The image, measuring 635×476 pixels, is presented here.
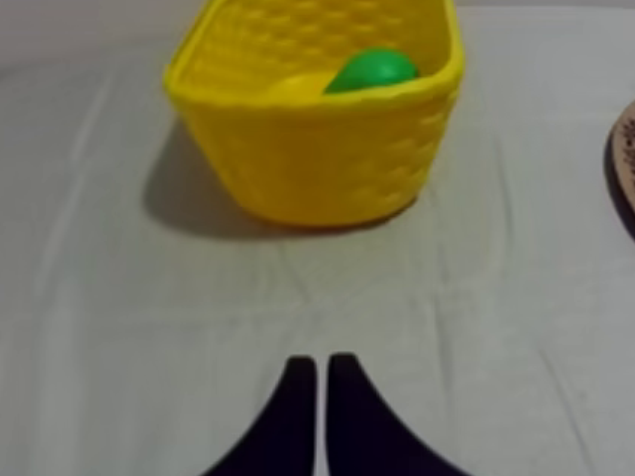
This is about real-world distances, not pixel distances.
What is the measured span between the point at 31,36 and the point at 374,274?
579 mm

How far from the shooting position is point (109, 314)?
0.371m

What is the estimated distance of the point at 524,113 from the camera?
0.494 metres

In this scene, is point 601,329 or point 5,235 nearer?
point 601,329

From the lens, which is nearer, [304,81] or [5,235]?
[5,235]

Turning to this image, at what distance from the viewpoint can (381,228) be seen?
406mm

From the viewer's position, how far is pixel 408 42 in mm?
492

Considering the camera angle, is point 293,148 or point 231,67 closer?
point 293,148

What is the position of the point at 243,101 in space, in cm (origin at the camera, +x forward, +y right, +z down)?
(31.8, -4.2, -7.7)

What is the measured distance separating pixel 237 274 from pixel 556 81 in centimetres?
37.7

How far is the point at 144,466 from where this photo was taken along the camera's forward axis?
0.945 feet

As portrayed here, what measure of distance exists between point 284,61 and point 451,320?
0.311m

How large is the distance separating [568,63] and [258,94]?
1.088ft

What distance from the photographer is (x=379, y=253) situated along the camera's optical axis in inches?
15.24

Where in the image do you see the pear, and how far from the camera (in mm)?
[372, 69], 408 mm

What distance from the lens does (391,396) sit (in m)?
0.311

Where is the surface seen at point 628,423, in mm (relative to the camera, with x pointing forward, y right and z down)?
(276, 174, 102)

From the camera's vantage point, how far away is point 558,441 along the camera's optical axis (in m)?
0.276
